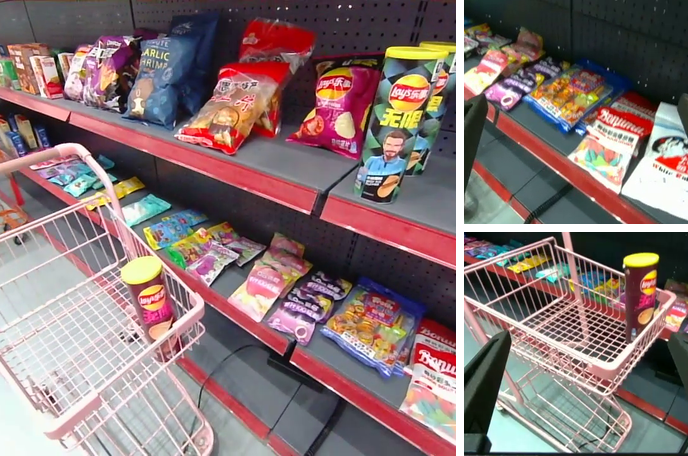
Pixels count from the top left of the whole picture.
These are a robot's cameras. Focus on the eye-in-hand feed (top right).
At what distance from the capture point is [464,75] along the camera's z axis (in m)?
0.747

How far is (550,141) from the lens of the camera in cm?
57.2

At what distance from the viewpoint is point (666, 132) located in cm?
53.3

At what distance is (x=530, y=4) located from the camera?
0.790 m

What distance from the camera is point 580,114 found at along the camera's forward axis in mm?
594

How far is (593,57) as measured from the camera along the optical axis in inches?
29.17

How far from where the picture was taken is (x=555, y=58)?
2.781 feet

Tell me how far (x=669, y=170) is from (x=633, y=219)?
115mm

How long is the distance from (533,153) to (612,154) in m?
0.189

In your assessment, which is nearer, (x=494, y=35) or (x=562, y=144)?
(x=562, y=144)

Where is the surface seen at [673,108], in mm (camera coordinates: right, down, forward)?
(212, -7, 555)

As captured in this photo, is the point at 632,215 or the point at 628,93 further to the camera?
the point at 628,93

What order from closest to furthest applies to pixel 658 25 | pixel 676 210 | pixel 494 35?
pixel 676 210, pixel 658 25, pixel 494 35

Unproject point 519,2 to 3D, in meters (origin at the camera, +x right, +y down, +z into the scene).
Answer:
(-0.185, -0.361, 0.818)

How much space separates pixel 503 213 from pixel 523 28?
0.709 m

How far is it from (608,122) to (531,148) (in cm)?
19.1

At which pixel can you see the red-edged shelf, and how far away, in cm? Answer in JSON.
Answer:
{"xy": [548, 153], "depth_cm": 56.0}

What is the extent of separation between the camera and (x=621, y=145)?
52.2 centimetres
